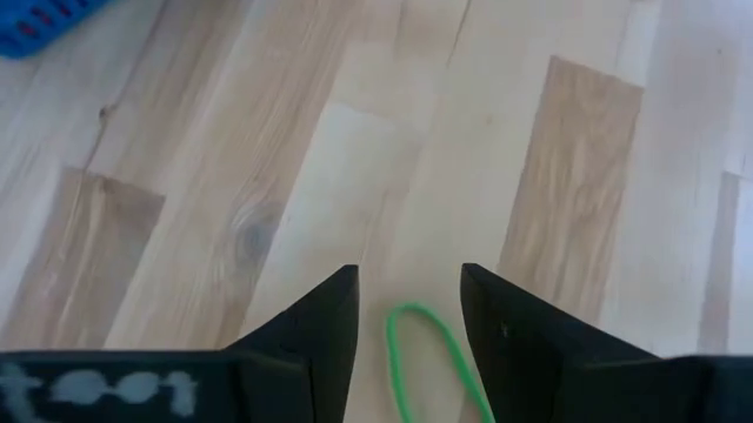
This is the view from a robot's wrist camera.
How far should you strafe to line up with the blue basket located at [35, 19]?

13.5 centimetres to the left.

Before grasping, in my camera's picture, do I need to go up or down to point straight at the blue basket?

Up.

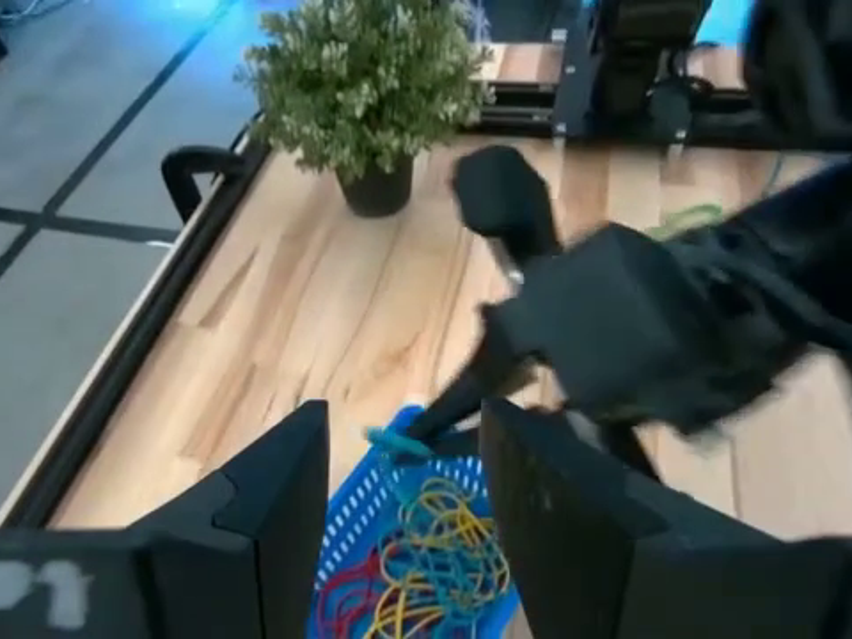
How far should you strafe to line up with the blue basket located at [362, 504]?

0.7 centimetres to the left.

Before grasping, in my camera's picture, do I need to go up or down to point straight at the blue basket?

Down.

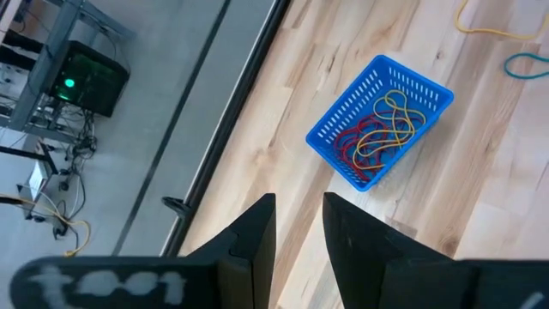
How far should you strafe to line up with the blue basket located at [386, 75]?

14.3 centimetres to the right.

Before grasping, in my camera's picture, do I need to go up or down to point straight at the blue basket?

Up.

